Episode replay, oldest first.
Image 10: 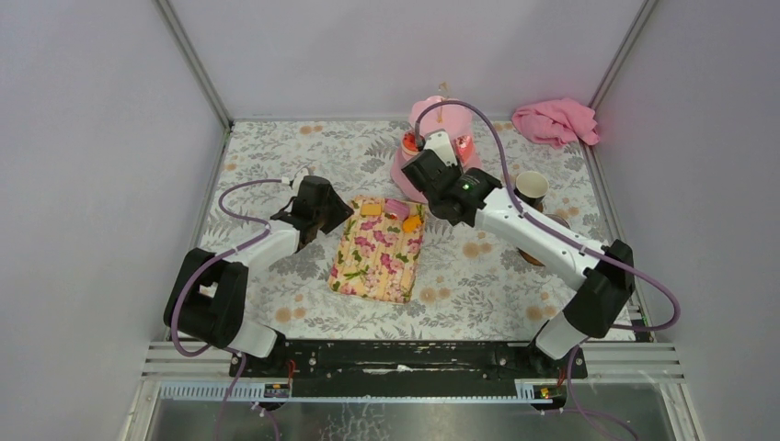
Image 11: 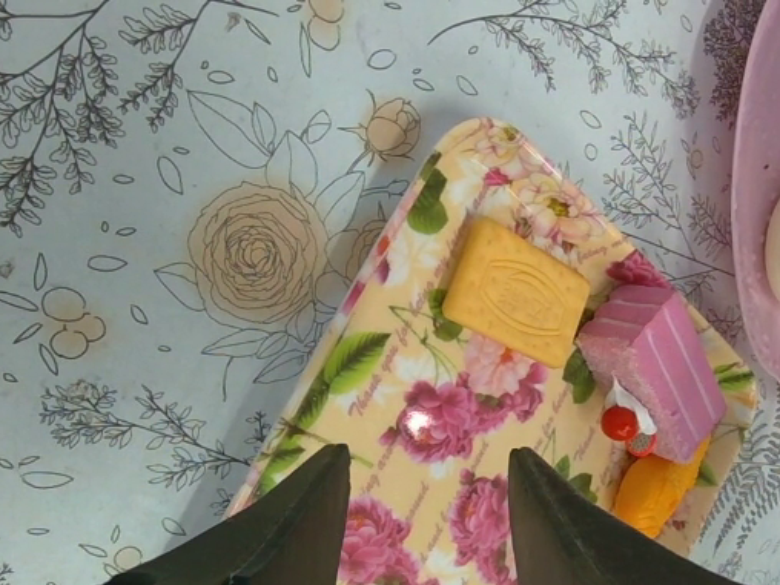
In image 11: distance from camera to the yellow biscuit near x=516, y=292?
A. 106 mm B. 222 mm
B
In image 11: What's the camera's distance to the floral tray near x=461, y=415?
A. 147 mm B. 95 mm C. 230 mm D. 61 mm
C
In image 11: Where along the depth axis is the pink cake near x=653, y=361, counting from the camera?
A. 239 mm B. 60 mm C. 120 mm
A
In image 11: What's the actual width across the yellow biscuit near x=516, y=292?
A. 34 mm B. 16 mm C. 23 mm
A
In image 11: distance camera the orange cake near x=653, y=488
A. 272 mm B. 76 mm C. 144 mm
A
